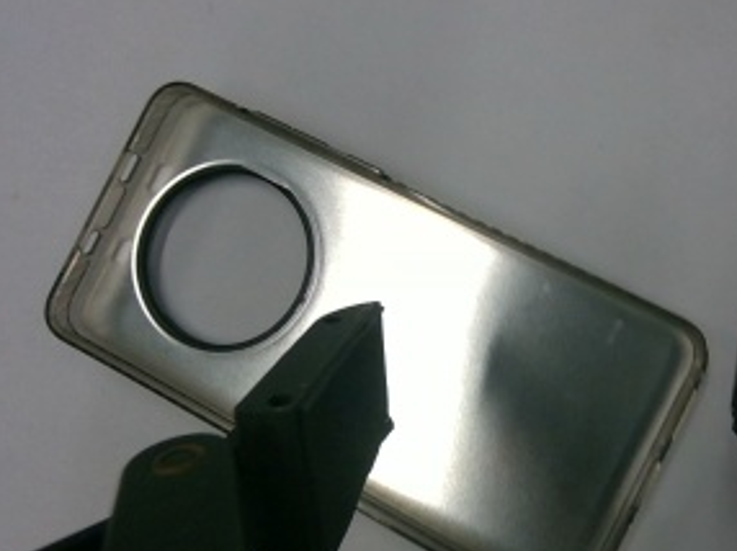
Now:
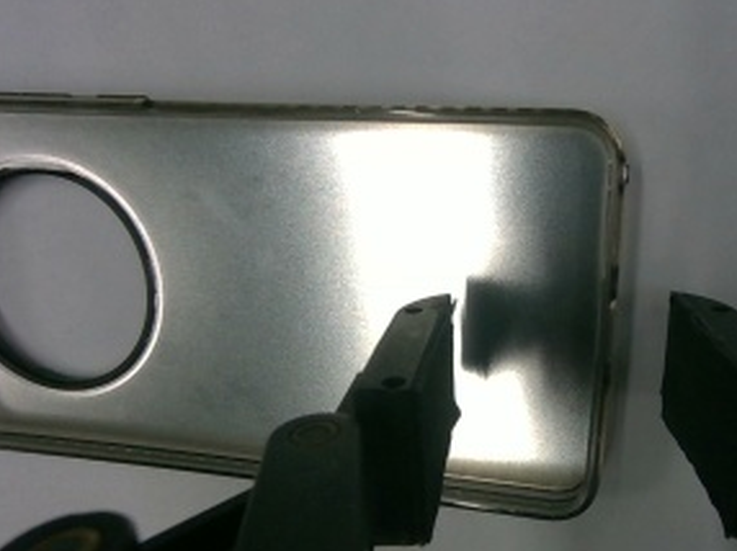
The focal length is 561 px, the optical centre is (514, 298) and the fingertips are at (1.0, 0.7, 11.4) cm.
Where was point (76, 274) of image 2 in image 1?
[243, 260]
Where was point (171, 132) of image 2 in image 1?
[388, 201]
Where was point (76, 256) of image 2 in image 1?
[252, 247]
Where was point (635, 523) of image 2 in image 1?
out of view
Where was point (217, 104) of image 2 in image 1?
[434, 200]
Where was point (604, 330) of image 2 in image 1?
[639, 481]
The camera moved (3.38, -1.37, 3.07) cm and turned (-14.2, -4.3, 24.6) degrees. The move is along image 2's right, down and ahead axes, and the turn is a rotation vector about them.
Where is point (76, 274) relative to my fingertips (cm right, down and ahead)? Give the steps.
In image 1: (243, 260)
Lens distortion: small
With the camera's turn undone = (243, 260) rotated by (14.2, 4.3, -24.6) degrees = (266, 232)
Shift in x = 266 − 76 = 190 px
Pixels from centre = 266 − 514 = -248 px
Depth = (focal length × move right − pixels from centre × move ahead) / shift = (561 × 3.38 − (-248) × 3.07) / 190 = (1896.18 − (-761.36)) / 190 = 2657.54 / 190 = 14.0 cm
Right of the camera ≈ -11.1 cm
Down from the camera ≈ -0.6 cm
From the fingertips = (right, down, depth) − fingertips = (-11.1, -0.6, 14.0) − (1.0, 0.7, 11.4) = (-12.1, -1.3, 2.6) cm
If I closed now, would that point be between the fingertips? no
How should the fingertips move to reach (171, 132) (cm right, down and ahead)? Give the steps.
In image 1: (388, 201)
Lens distortion: small
With the camera's turn undone = (388, 201) rotated by (14.2, 4.3, -24.6) degrees = (364, 113)
Shift in x = 364 − 171 = 193 px
Pixels from centre = 364 − 514 = -150 px
Depth = (focal length × move right − pixels from centre × move ahead) / shift = (561 × 3.38 − (-150) × 3.07) / 193 = (1896.18 − (-460.5)) / 193 = 2356.68 / 193 = 12.2 cm
Right of the camera ≈ -7.6 cm
Down from the camera ≈ -3.7 cm
From the fingertips = (right, down, depth) − fingertips = (-7.6, -3.7, 12.2) − (1.0, 0.7, 11.4) = (-8.6, -4.4, 0.8) cm
If I closed now, would that point be between the fingertips? no
